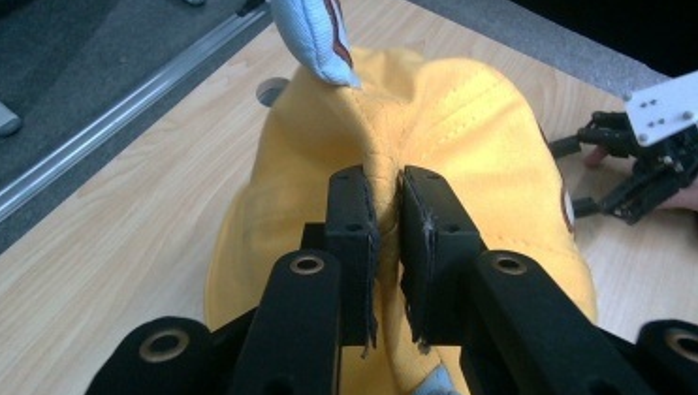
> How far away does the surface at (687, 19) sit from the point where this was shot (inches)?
48.4
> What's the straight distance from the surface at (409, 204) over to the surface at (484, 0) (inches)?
65.1
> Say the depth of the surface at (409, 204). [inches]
3.8
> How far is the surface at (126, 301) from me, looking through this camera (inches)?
14.8
